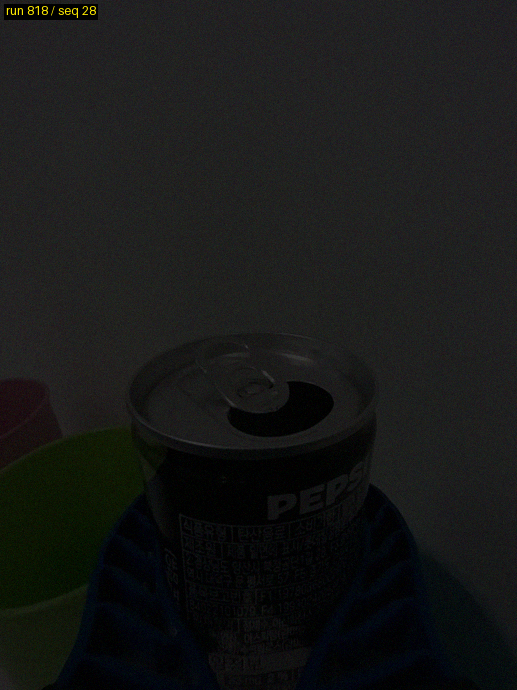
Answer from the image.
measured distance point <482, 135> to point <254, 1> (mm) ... 142
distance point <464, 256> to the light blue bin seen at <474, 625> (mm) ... 177
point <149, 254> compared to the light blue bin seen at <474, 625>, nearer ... light blue bin seen at <474, 625>
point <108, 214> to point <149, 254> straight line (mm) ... 55
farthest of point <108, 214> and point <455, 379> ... point <108, 214>
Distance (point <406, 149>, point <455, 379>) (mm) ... 127
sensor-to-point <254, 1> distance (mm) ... 225
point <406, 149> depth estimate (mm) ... 209
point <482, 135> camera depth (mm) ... 189
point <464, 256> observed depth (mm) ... 212
